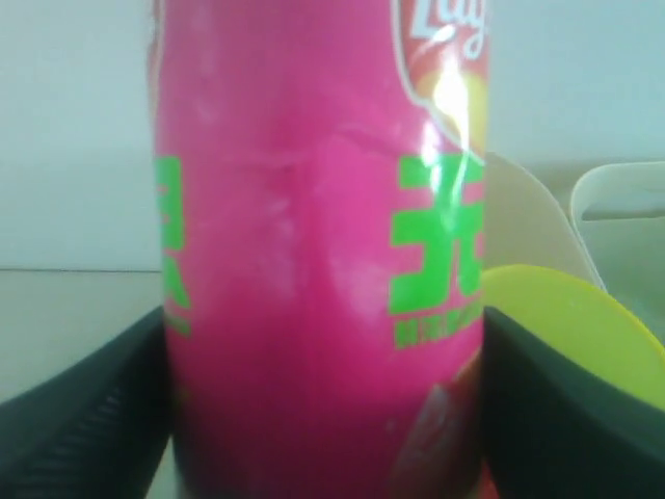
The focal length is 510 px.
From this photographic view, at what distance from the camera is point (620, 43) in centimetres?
24.1

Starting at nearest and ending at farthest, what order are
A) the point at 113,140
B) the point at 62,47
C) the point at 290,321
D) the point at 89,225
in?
the point at 290,321
the point at 62,47
the point at 113,140
the point at 89,225

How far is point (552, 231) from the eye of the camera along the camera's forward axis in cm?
27.1

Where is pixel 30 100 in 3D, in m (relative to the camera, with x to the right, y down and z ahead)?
(-0.144, -0.061, 0.249)

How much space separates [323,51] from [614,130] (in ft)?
0.901

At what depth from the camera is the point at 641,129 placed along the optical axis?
29.3cm

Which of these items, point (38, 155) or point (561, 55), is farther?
point (38, 155)

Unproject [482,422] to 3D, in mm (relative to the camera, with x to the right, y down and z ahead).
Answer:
(31, 39, 104)

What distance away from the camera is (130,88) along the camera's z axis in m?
0.248

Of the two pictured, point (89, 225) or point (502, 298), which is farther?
point (89, 225)

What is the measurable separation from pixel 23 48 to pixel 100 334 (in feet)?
0.652

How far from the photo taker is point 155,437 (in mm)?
98

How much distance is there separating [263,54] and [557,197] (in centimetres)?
27.5

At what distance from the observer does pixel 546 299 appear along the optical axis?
15.7 cm

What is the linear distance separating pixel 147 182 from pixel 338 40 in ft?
0.840

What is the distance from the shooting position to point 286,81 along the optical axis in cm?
7.3

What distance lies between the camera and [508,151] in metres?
0.300

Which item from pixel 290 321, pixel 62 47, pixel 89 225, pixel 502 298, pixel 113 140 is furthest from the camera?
pixel 89 225

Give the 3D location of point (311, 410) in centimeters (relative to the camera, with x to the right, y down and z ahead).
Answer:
(-0.3, 2.8, 7.8)

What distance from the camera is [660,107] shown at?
27.9 cm

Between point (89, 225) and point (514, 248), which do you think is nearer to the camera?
point (514, 248)

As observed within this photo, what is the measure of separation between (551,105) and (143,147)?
22.0 cm
